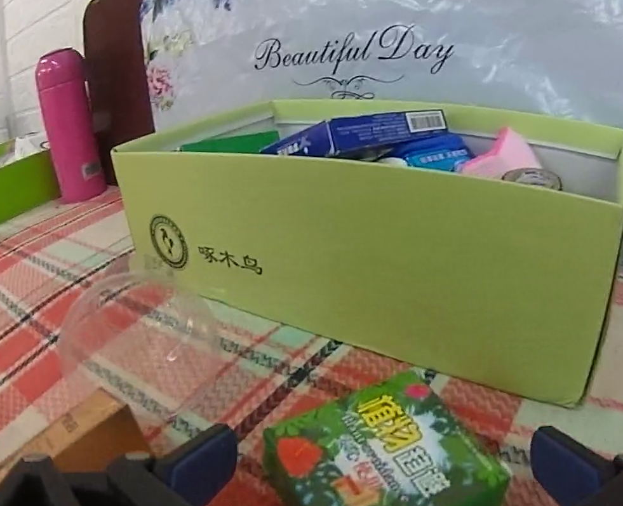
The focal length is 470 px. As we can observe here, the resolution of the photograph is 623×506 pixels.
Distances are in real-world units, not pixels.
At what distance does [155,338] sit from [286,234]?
3.82 inches

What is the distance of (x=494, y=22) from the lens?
0.863 feet

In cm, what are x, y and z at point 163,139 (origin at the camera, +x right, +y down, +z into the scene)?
(-10.1, -7.8, 30.5)

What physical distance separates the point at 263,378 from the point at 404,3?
0.853 feet

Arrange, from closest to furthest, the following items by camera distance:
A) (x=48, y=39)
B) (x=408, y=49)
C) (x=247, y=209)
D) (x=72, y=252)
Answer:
(x=247, y=209), (x=408, y=49), (x=72, y=252), (x=48, y=39)

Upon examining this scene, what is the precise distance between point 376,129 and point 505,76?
107 mm

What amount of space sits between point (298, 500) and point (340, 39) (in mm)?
312

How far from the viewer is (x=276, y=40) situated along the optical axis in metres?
0.363

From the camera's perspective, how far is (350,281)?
199 mm

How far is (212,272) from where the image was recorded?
10.15 inches

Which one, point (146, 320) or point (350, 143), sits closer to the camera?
point (350, 143)

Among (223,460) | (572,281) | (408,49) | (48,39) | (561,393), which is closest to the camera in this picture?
(223,460)

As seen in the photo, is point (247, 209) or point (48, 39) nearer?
point (247, 209)

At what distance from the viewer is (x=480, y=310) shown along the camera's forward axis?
166 mm

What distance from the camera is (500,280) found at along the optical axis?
155 mm

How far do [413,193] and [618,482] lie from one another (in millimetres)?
116

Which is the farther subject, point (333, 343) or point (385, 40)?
point (385, 40)

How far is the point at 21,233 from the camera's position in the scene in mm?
445

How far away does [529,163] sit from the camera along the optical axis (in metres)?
0.249

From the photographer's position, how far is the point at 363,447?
139 millimetres

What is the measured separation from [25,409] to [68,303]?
0.331ft

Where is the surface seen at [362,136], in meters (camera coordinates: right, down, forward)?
(0.024, -0.059, 0.233)

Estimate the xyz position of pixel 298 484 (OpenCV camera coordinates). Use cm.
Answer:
(-0.5, 6.9, 13.1)
